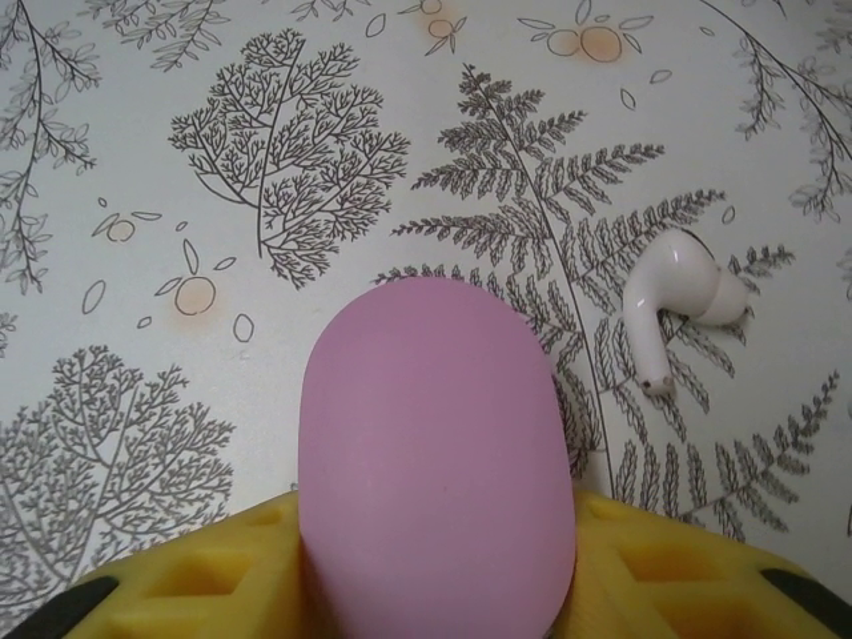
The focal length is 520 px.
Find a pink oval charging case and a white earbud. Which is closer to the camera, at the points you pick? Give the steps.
Pink oval charging case: pixel (433, 400), depth: about 7.6 cm
White earbud: pixel (680, 300), depth: about 10.4 cm
Compare the depths: 7.6 < 10.4
Closer to the camera: pink oval charging case
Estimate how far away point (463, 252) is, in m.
0.117
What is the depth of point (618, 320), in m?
0.111
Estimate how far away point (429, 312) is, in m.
0.083
